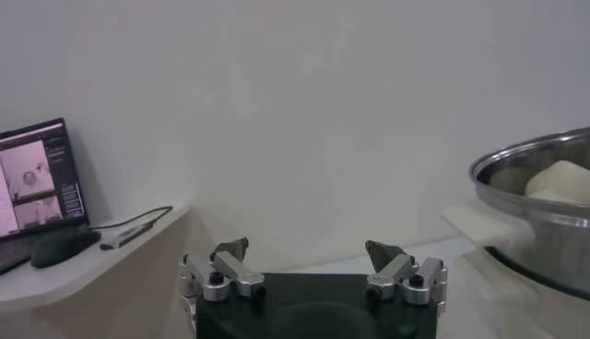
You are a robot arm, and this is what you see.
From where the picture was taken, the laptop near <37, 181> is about 68.2 cm away.
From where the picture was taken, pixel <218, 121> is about 64.8 cm away.
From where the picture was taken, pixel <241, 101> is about 63.7 cm away.
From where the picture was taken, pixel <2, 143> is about 68.2 cm away.
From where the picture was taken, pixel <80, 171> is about 70.2 cm away.
